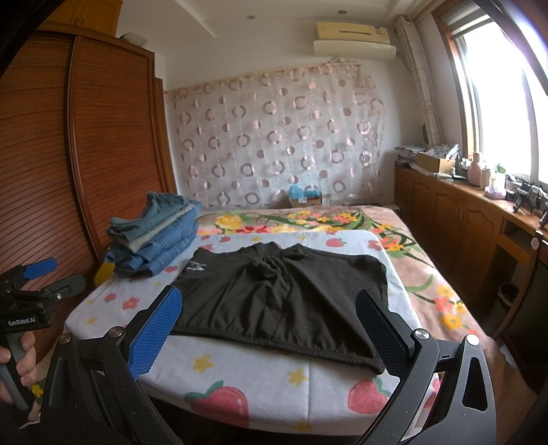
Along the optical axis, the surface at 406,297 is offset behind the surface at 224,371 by 0.07 metres.
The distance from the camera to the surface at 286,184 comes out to 2.21 metres.
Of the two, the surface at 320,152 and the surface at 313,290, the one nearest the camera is the surface at 313,290.
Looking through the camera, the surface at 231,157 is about 2.16 metres away.
